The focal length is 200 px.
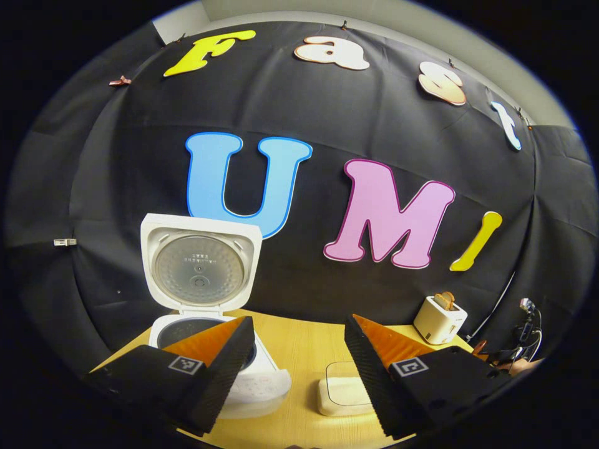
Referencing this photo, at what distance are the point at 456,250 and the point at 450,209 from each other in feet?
0.538

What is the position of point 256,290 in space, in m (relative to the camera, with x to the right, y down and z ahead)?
(-0.134, 0.234, 0.578)

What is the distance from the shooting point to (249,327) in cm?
13.0

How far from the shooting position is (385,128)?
43.7cm

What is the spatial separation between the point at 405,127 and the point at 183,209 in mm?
666

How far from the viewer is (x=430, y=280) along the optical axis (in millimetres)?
555

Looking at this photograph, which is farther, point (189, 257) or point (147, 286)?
point (147, 286)

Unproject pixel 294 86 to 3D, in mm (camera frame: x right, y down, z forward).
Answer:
(-16, -426, 418)

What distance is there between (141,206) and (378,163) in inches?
27.70

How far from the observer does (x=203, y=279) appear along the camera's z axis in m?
0.380

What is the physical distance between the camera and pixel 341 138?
0.450 metres

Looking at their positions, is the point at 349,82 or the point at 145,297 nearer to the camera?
the point at 349,82

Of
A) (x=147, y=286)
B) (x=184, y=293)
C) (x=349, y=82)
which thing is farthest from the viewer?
(x=147, y=286)

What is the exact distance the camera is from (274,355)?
461 mm

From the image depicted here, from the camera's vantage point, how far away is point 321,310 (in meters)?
0.598

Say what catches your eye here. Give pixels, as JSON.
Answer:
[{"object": "white rice cooker", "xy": [259, 391]}]

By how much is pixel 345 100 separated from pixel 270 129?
22.2cm

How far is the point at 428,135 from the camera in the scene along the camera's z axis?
1.403 ft
